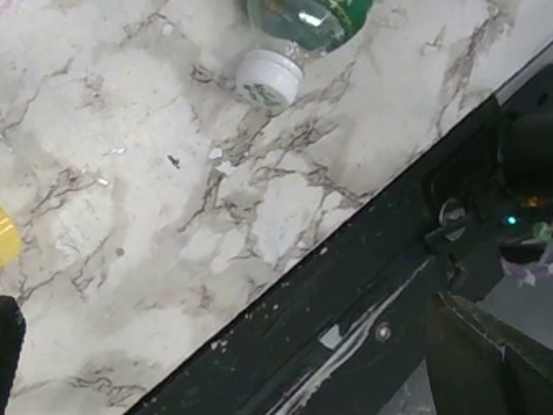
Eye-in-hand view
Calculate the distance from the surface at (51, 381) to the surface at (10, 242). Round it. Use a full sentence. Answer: From the surface at (51, 381) to the surface at (10, 242) it is 8 centimetres.
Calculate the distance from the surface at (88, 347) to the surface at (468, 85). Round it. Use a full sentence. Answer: From the surface at (88, 347) to the surface at (468, 85) it is 33 centimetres.
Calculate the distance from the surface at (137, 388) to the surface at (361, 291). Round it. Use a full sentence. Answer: From the surface at (137, 388) to the surface at (361, 291) it is 16 centimetres.
